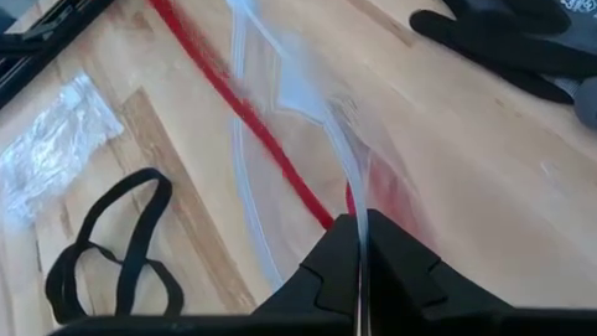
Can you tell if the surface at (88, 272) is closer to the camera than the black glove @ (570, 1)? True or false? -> False.
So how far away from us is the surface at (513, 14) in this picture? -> 26.6 cm.
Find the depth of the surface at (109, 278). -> 35.8 cm.
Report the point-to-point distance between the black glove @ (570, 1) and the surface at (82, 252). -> 44.4 cm.
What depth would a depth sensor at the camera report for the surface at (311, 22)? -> 36.7 cm.
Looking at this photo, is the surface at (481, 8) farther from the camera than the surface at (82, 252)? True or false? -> False.
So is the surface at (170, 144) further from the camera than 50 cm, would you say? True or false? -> False.
